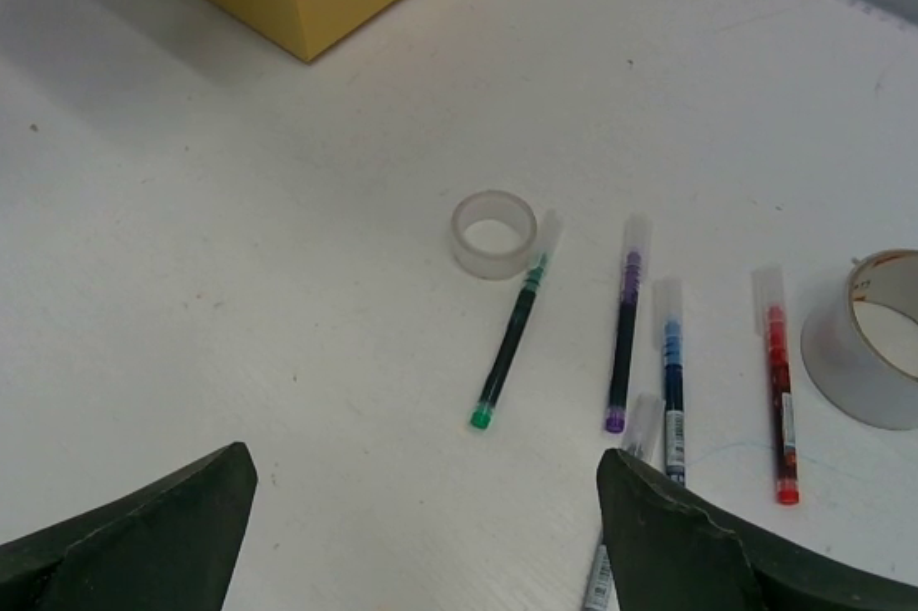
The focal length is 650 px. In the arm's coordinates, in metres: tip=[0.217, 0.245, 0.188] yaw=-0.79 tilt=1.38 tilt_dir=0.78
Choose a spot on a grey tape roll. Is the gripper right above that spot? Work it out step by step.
Grey tape roll: pixel (900, 341)
Going straight down, the gripper lands at: (437, 602)
Gap right in the image ≈ 0.258 m
Gap up in the image ≈ 0.140 m
Image right, in the arm's axes = (cos(yaw), sin(yaw)) = (cos(-0.79), sin(-0.79)) = (0.704, -0.710)
Image up, in the arm's axes = (-sin(yaw), cos(yaw)) = (0.710, 0.704)
Move = gap right * image right + gap up * image up = 0.258 * (0.704, -0.710) + 0.140 * (0.710, 0.704) = (0.281, -0.085) m
Target = tip + move = (0.217, 0.245) + (0.281, -0.085) = (0.498, 0.160) m
Length of the move = sqrt(0.281^2 + (-0.085)^2) = 0.294 m
Lined up (within 0.02 m)? 0.294 >= 0.02, so no
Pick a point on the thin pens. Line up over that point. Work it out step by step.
Thin pens: pixel (625, 341)
Going straight down, the gripper lands at: (437, 602)
Gap right in the image ≈ 0.101 m
Gap up in the image ≈ 0.134 m
Image right, in the arm's axes = (cos(yaw), sin(yaw)) = (cos(-0.79), sin(-0.79)) = (0.704, -0.710)
Image up, in the arm's axes = (-sin(yaw), cos(yaw)) = (0.710, 0.704)
Move = gap right * image right + gap up * image up = 0.101 * (0.704, -0.710) + 0.134 * (0.710, 0.704) = (0.166, 0.023) m
Target = tip + move = (0.217, 0.245) + (0.166, 0.023) = (0.383, 0.268) m
Length of the move = sqrt(0.166^2 + 0.023^2) = 0.168 m
Lined up to begin with (within 0.02 m)? 0.168 >= 0.02, so no
